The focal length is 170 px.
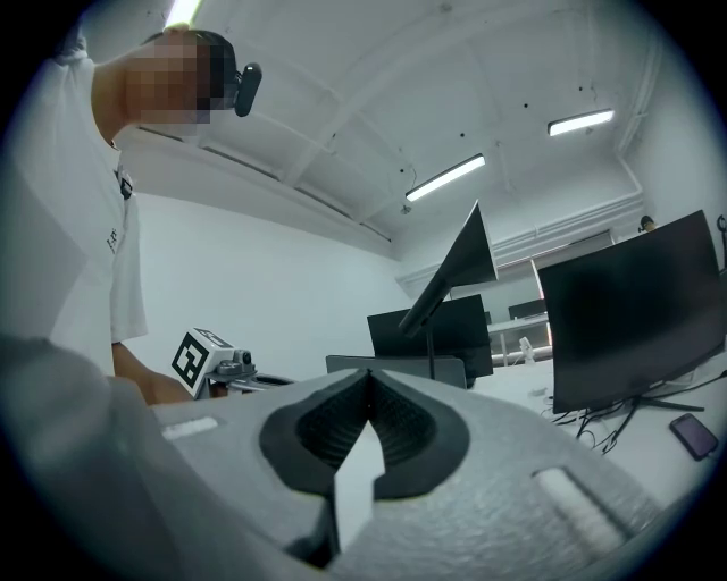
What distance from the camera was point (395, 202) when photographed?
10.289 feet

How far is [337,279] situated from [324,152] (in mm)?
1837

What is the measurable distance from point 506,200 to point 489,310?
2.202 metres

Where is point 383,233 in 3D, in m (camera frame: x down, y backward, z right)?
(-1.295, -3.942, 0.429)

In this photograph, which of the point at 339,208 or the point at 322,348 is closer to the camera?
the point at 322,348

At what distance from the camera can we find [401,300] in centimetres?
349.1

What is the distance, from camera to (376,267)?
3.164 meters

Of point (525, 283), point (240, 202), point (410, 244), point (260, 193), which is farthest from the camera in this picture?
point (410, 244)

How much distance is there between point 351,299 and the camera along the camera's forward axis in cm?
245.2

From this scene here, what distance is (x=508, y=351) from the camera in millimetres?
2641

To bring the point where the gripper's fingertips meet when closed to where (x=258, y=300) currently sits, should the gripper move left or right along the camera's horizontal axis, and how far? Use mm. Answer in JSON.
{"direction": "left", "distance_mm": 1018}

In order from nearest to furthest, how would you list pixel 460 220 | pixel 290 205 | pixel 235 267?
pixel 235 267 → pixel 290 205 → pixel 460 220

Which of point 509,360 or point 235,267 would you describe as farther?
point 509,360

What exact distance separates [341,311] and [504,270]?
3189 millimetres

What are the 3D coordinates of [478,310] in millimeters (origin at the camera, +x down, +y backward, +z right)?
(97, -652, 484)

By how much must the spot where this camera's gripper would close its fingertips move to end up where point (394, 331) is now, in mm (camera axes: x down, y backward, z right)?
(187, -799, 167)

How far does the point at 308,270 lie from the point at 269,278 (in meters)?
0.509

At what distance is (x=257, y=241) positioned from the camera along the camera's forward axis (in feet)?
5.385

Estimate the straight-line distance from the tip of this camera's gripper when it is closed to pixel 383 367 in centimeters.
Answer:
70.2

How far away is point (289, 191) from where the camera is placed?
2130mm

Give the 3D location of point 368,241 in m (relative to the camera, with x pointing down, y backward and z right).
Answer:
(-0.954, -3.429, 0.069)

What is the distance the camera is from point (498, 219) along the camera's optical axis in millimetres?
2686

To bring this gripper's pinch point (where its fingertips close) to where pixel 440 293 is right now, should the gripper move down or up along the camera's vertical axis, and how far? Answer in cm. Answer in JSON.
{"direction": "up", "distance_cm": 4.2}

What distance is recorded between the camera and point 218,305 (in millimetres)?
1207

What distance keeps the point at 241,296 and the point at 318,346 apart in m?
0.960

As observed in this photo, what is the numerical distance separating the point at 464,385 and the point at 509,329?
7.849 feet

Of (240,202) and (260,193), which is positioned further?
(260,193)
